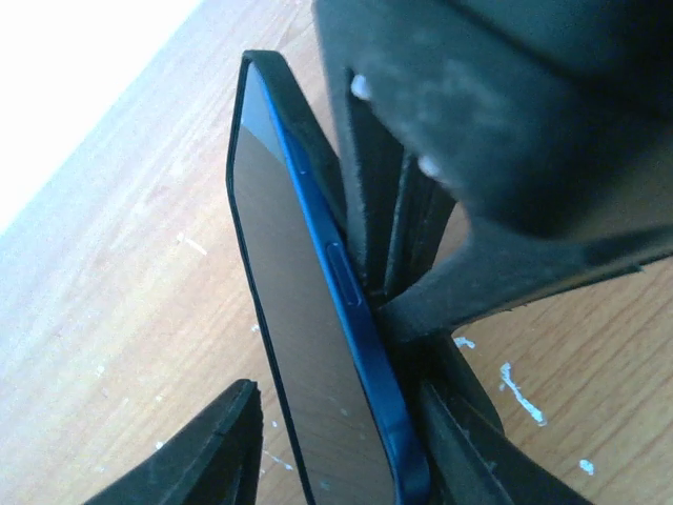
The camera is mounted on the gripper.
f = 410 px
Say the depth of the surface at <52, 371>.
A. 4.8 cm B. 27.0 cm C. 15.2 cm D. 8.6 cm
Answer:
B.
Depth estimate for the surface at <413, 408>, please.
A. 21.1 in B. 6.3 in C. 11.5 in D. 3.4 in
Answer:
D.
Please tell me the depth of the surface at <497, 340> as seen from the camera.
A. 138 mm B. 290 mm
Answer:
A.
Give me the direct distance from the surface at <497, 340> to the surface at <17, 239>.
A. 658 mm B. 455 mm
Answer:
B.
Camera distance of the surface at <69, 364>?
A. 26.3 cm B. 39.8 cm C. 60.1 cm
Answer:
A.
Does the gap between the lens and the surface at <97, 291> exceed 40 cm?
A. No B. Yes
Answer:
A.
